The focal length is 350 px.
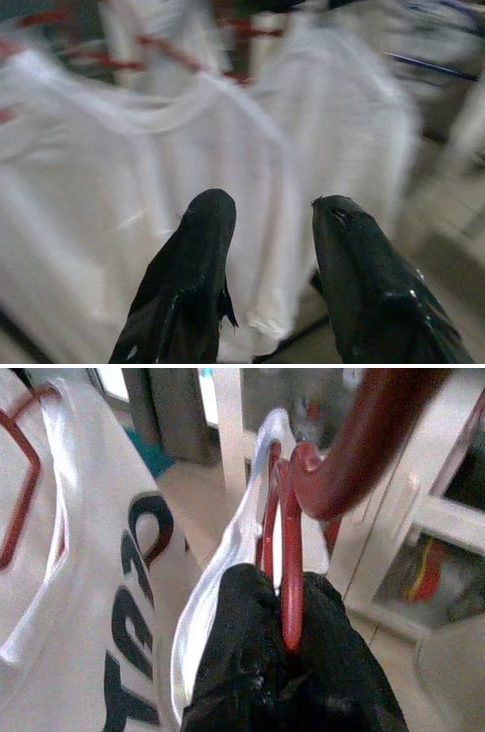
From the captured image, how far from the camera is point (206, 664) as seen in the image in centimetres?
6.5

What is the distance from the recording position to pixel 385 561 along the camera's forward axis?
73.8 cm

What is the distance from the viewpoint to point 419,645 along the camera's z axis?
870 mm

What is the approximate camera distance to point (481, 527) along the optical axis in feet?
1.852

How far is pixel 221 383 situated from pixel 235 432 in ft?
0.330

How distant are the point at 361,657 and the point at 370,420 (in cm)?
4.0

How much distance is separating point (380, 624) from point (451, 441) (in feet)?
1.831

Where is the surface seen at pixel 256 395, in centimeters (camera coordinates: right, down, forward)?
(2.9, -31.3, 70.3)

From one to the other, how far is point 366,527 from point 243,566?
2.142ft

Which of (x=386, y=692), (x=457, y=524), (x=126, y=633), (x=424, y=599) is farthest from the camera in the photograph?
(x=424, y=599)

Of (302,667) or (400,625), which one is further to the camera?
(400,625)

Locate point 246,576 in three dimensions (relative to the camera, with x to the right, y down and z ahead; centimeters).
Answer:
(0.1, 0.6, 8.3)

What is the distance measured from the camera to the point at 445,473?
1.818ft

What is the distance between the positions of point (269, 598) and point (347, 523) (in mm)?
676

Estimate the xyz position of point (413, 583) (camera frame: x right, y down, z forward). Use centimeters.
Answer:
(41.4, 8.1, 82.6)

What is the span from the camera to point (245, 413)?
2.282ft

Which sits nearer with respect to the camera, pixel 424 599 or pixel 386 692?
pixel 386 692

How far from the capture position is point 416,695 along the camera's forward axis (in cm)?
83.5

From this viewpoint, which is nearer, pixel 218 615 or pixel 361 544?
pixel 218 615

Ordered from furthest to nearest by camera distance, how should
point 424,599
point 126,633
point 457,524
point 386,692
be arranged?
point 424,599 > point 457,524 > point 126,633 > point 386,692

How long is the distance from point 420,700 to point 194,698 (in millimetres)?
951

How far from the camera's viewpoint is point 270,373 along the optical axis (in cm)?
68.8

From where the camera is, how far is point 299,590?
72 mm
